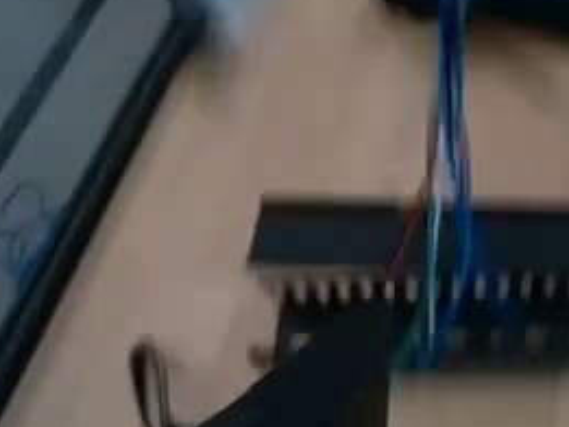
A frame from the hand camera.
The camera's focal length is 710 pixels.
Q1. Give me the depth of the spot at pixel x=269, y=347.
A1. 46.5 centimetres

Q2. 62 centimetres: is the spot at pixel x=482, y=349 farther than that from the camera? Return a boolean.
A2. false

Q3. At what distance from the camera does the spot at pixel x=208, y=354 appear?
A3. 47.6 centimetres

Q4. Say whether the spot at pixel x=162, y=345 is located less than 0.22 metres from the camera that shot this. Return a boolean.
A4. false

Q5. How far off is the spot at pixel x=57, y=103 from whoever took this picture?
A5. 188.9 centimetres

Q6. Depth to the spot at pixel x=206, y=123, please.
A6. 57.8 centimetres

